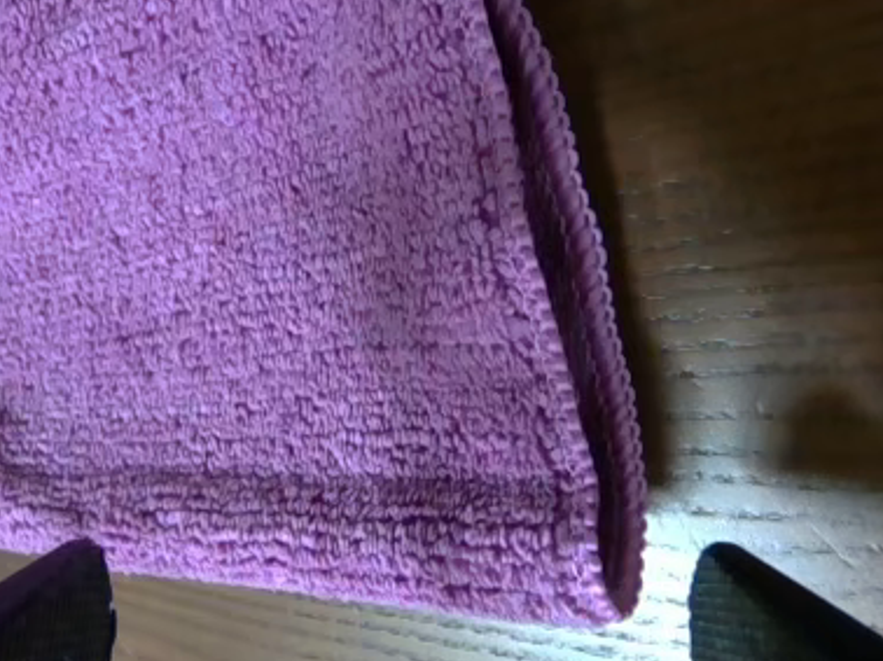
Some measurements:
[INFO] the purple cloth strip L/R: Left.
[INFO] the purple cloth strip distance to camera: 149 millimeters.
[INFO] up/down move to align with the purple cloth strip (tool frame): Up 13 millimeters.
